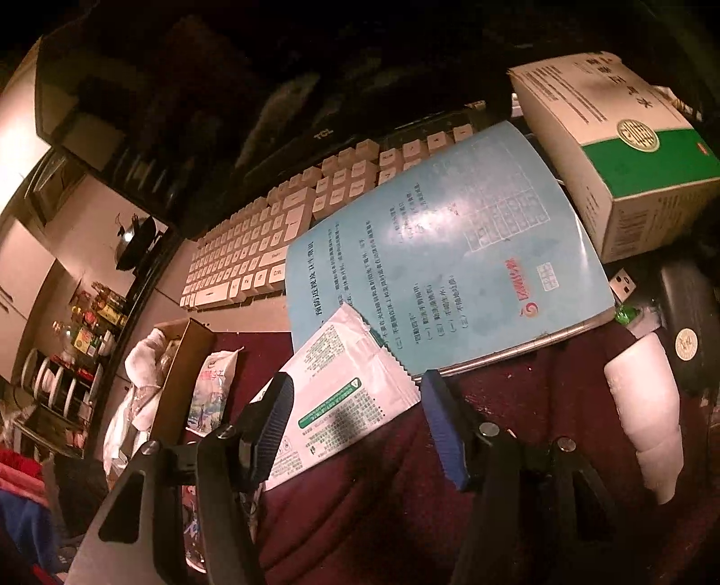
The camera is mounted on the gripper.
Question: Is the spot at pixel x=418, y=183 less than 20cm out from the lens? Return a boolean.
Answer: True

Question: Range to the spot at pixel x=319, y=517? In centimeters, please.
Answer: The camera sees the spot at pixel x=319, y=517 at a depth of 12cm.

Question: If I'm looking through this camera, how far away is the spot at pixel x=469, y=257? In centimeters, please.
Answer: From the lens, the spot at pixel x=469, y=257 is about 11cm away.

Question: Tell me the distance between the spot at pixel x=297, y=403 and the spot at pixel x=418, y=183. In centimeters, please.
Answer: The real-world distance between the spot at pixel x=297, y=403 and the spot at pixel x=418, y=183 is approximately 14cm.

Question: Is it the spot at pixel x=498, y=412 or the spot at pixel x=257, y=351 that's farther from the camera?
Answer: Comparing the spot at pixel x=498, y=412 with the spot at pixel x=257, y=351, the object at greater depth is the spot at pixel x=257, y=351.

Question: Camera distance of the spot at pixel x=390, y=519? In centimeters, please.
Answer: The z-distance from the camera to the spot at pixel x=390, y=519 is 10cm.

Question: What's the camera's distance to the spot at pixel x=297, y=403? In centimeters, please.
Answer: Measured from the camera, the spot at pixel x=297, y=403 is 15cm away.

